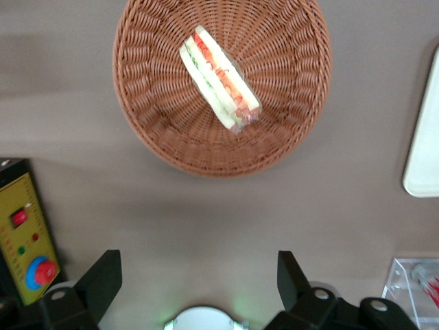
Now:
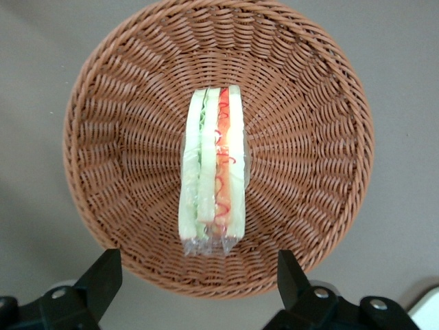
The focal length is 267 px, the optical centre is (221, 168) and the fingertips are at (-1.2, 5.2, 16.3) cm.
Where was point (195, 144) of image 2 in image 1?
[201, 78]
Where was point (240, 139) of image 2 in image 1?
[223, 56]
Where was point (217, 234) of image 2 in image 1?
[245, 114]
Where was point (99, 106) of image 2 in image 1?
[139, 103]
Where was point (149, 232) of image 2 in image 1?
[219, 151]
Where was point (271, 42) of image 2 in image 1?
out of view
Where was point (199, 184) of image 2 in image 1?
[218, 96]
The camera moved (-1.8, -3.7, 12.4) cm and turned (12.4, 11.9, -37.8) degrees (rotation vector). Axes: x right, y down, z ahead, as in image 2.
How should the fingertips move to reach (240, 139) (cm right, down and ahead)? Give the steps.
Match in image 1: (223, 56)
Lens distortion: small, but there's too little parallax to triangulate reliably
Estimated depth ≈ 22.3 cm
Right of the camera = (x − centre x) × depth ÷ focal length = (240 − 221) × 22.3 ÷ 267 = 1.6 cm
Down from the camera = (y − centre y) × depth ÷ focal length = (139 − 168) × 22.3 ÷ 267 = -2.4 cm
From the fingertips = (right, down, depth) − fingertips = (1.6, -2.4, 22.3) − (-1.2, 5.2, 16.3) = (2.8, -7.6, 6.0) cm
Is that point where the fingertips would close? no
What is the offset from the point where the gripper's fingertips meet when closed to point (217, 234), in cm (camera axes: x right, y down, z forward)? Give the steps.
Match in image 1: (245, 114)
Lens distortion: small
Corrected for the turn = (245, 114) rotated by (-12.4, -11.9, 37.8) degrees = (202, 177)
Parallax in y = 177 − 234 = -57 px
Pixels from centre = 177 − 168 = 9 px
Depth = (focal length × move down − pixels from centre × move ahead) ÷ parallax = (267 × (-3.7) − 9 × 12.4) ÷ (-57) = (-987.9 − 111.6) ÷ (-57) = -1099.5 ÷ (-57) = 19.3 cm
Right of the camera = (x − centre x) × depth ÷ focal length = (217 − 221) × 19.3 ÷ 267 = -0.3 cm
Down from the camera = (y − centre y) × depth ÷ focal length = (234 − 168) × 19.3 ÷ 267 = 4.8 cm
From the fingertips = (right, down, depth) − fingertips = (-0.3, 4.8, 19.3) − (-1.2, 5.2, 16.3) = (0.9, -0.4, 3.0) cm
Is that point where the fingertips would close? no
